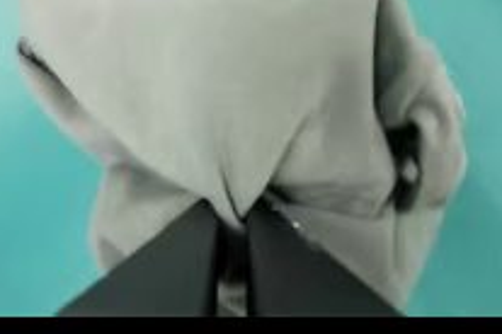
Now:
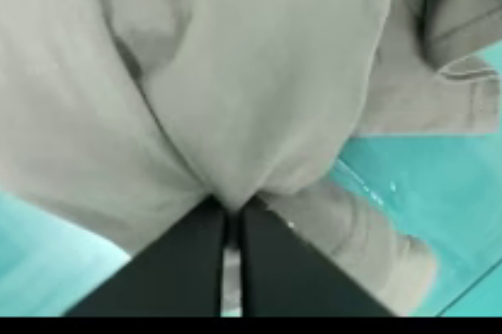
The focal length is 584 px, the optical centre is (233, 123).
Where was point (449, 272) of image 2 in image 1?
out of view
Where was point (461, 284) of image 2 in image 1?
out of view
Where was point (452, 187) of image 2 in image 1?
out of view
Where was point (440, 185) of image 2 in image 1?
out of view
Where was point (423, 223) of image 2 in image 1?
out of view
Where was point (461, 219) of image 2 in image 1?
out of view
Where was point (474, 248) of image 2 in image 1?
out of view
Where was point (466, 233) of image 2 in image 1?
out of view
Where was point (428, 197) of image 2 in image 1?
out of view
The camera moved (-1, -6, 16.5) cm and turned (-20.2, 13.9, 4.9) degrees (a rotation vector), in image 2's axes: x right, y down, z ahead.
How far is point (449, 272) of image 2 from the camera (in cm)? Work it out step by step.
In image 1: out of view, so can't triangulate
Estimated depth ≈ 42.5 cm
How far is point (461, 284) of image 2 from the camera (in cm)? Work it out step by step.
In image 1: out of view, so can't triangulate
Estimated depth ≈ 42.8 cm
